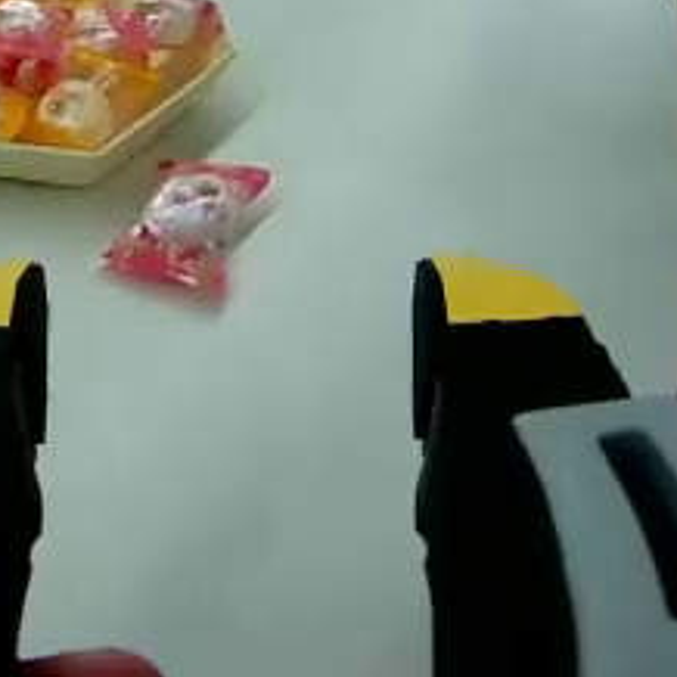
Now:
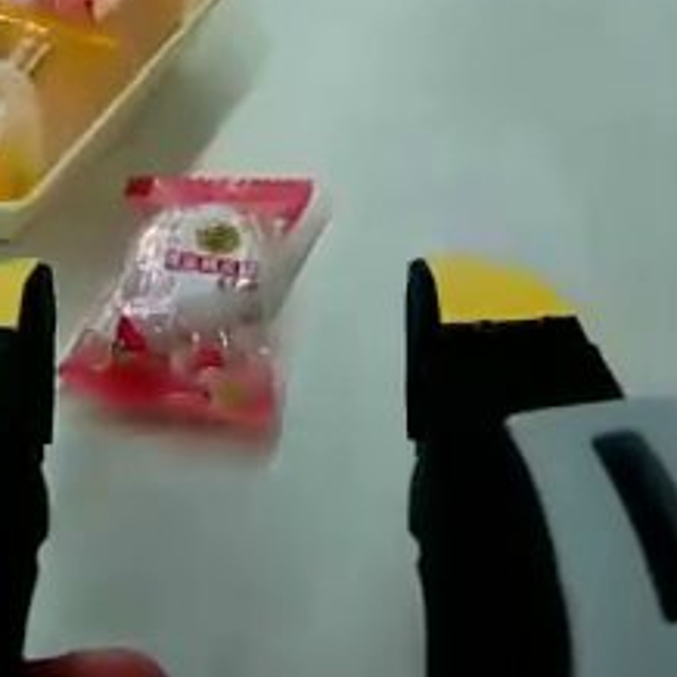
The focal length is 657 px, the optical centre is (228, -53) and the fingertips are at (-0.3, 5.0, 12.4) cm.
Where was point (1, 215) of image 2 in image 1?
[84, 161]
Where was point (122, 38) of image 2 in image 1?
[164, 77]
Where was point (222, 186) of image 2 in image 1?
[217, 167]
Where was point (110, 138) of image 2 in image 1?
[150, 133]
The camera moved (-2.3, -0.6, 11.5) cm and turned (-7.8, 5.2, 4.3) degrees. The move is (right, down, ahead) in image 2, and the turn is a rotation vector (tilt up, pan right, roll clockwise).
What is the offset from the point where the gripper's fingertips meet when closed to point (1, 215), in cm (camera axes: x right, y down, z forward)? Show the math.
In image 1: (84, 161)
Lens distortion: large, but it mostly cancels out here
Without the rotation = (84, 161) rotated by (7.8, -5.2, -4.3) degrees = (39, 82)
Parallax in y = 82 - 215 = -133 px
Pixels from centre = 82 - (-53) = 135 px
Depth = (focal length * move down - pixels from centre * move ahead) / parallax = (657 * (-0.6) - 135 * 11.5) / (-133) = (-394.2 - 1552.5) / (-133) = -1946.7 / (-133) = 14.6 cm
Right of the camera ~ -5.6 cm
Down from the camera ~ 6.6 cm
Offset = (right, down, depth) - fingertips = (-5.6, 6.6, 14.6) - (-0.3, 5.0, 12.4) = (-5.3, 1.6, 2.2) cm
Between the fingers? no
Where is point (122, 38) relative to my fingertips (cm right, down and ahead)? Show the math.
In image 1: (164, 77)
Lens distortion: small
Without the rotation = (164, 77) rotated by (7.8, -5.2, -4.3) degrees = (111, -6)
Parallax in y = -6 - 38 = -44 px
Pixels from centre = -6 - (-53) = 47 px
Depth = (focal length * move down - pixels from centre * move ahead) / parallax = (657 * (-0.6) - 47 * 11.5) / (-44) = (-394.2 - 540.5) / (-44) = -934.7 / (-44) = 21.2 cm
Right of the camera = (x - centre x) * depth / focal length = (122 - 228) * 21.2 / 657 = -3.4 cm
Down from the camera = (y - centre y) * depth / focal length = (38 - (-53)) * 21.2 / 657 = 2.9 cm
Offset = (right, down, depth) - fingertips = (-3.4, 2.9, 21.2) - (-0.3, 5.0, 12.4) = (-3.1, -2.1, 8.8) cm
Between the fingers? no
